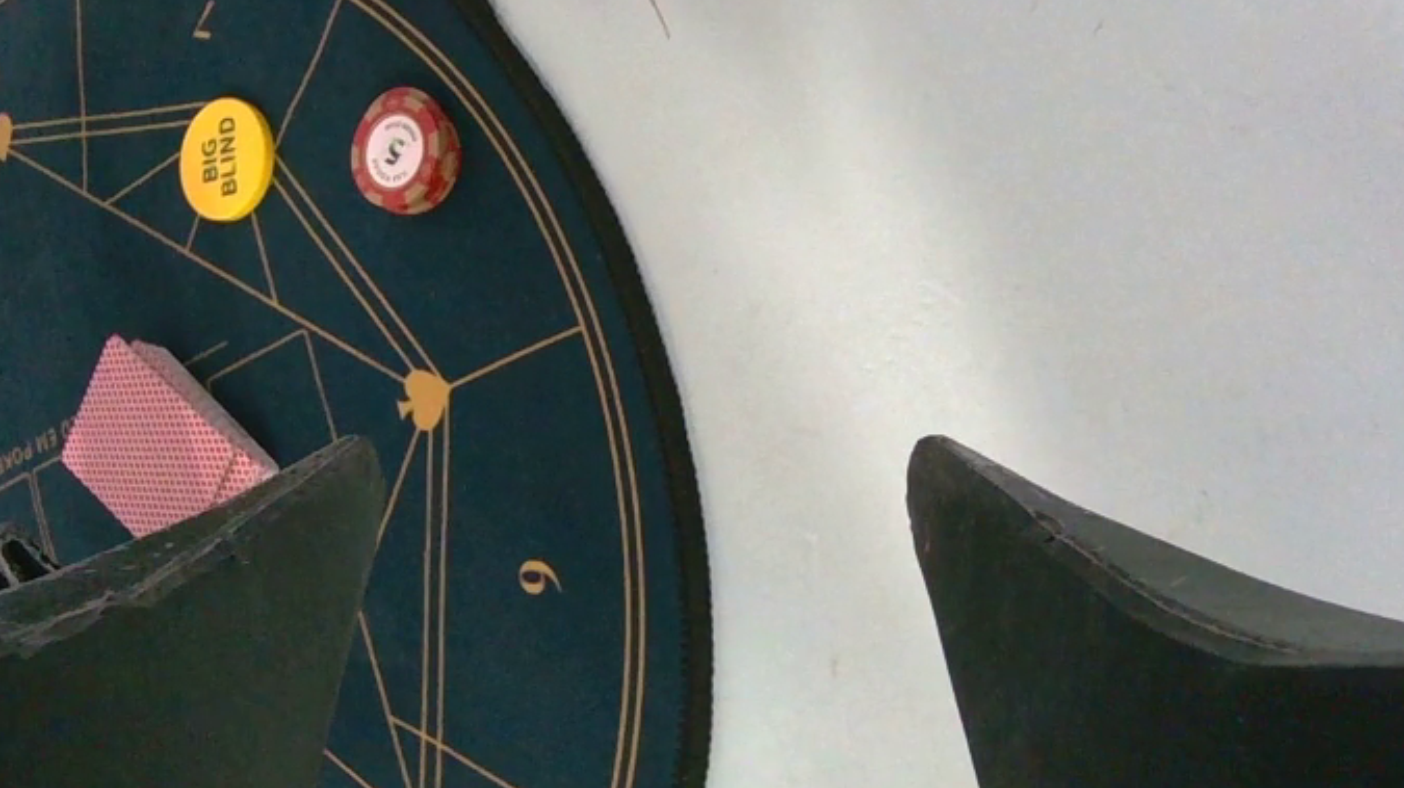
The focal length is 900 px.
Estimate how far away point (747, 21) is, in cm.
28.1
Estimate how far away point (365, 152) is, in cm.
32.4
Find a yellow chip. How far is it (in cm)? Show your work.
Pixel: (227, 159)
Edges: (227, 96), (227, 221)
Span in pixels = 221 - 96 = 125 px
True span ≈ 5.1 cm
Distance from the camera = focal length * true span / span in pixels = 900 * 5.1 / 125 = 36.7 cm
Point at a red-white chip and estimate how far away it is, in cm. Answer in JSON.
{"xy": [404, 150], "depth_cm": 31.6}
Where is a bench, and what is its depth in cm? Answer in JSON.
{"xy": [1107, 163], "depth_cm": 23.8}
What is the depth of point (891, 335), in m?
0.26
